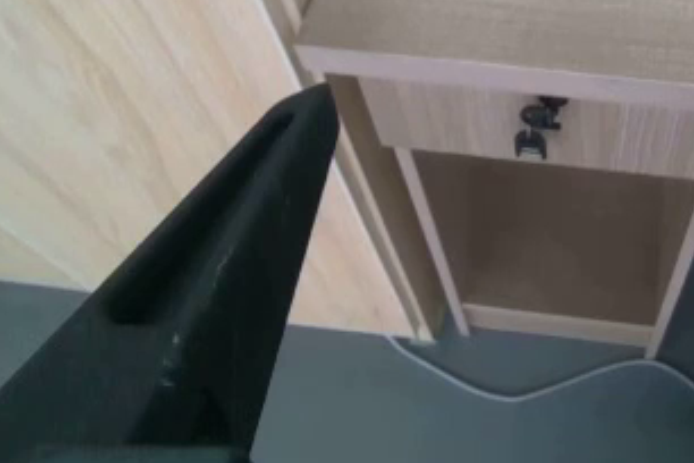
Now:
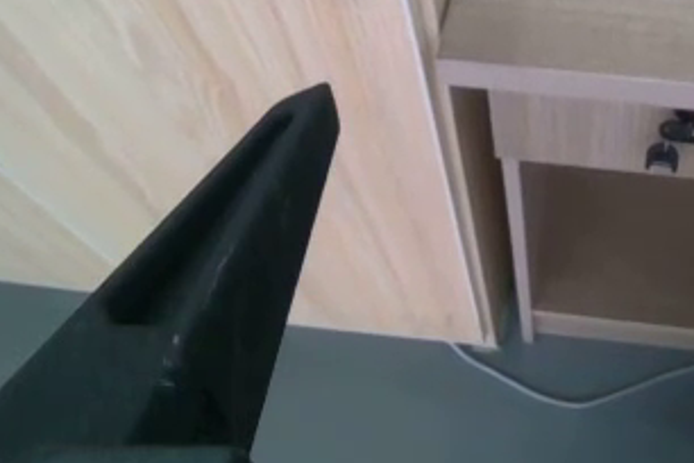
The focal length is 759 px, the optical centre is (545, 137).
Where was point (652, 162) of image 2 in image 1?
[520, 148]
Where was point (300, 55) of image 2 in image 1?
[168, 41]
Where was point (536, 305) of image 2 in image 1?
[465, 298]
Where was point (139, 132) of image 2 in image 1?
[35, 120]
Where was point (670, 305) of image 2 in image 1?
[600, 299]
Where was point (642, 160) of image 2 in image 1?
[513, 146]
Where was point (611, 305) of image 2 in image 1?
[541, 299]
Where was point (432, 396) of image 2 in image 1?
[367, 389]
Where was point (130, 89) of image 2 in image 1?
[16, 76]
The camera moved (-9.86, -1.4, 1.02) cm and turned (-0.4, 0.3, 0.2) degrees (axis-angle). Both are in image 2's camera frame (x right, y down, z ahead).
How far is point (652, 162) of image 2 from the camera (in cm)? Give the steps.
Same point in image 1: (520, 148)
Lens distortion: small
With the camera's turn undone = (520, 148) rotated by (0.4, -0.3, -0.2) degrees = (516, 143)
Disparity in x = 516 - 652 = -136 px
Pixels from centre = 516 - 545 = -29 px
Depth = (focal length * move right - pixels from centre * move ahead) / disparity = (759 * (-9.86) - (-29) * 1.02) / (-136) = (-7483.74 - (-29.58)) / (-136) = -7454.16 / (-136) = 54.8 cm
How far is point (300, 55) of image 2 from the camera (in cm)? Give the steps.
Same point in image 1: (168, 41)
Lens distortion: small
With the camera's turn undone = (168, 41) rotated by (0.4, -0.3, -0.2) degrees = (162, 37)
Disparity in x = 162 - 300 = -138 px
Pixels from centre = 162 - 545 = -383 px
Depth = (focal length * move right - pixels from centre * move ahead) / disparity = (759 * (-9.86) - (-383) * 1.02) / (-138) = (-7483.74 - (-390.66)) / (-138) = -7093.08 / (-138) = 51.4 cm
